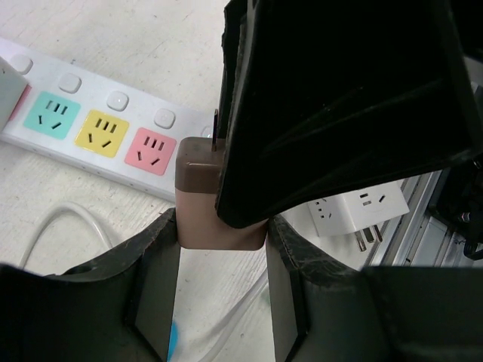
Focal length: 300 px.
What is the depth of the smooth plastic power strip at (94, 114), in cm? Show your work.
True size ≈ 7.9 cm
Edge pixels: (76, 166), (108, 78)
Apparent size = sqrt((108 - 76)^2 + (166 - 78)^2) = 94 px
Depth = focal length * true size / apparent size = 300 * 7.9 / 94 = 25.2 cm
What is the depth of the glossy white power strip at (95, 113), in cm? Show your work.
True size ≈ 7.9 cm
Edge pixels: (76, 166), (108, 78)
Apparent size = sqrt((108 - 76)^2 + (166 - 78)^2) = 94 px
Depth = focal length * true size / apparent size = 300 * 7.9 / 94 = 25.2 cm
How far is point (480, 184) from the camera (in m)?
0.31
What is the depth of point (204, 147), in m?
0.12
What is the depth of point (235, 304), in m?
0.26
